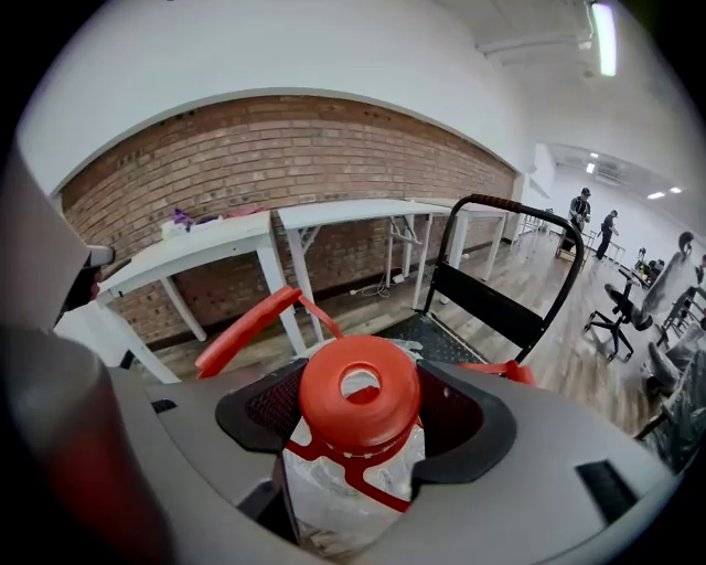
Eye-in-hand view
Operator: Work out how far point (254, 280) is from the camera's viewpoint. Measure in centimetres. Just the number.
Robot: 103.8
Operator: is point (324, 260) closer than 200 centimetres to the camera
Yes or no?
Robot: Yes
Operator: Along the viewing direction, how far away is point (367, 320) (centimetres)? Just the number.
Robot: 116.0
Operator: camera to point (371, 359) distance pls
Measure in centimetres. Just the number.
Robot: 8.2
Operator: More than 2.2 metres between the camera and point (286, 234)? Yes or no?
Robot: No
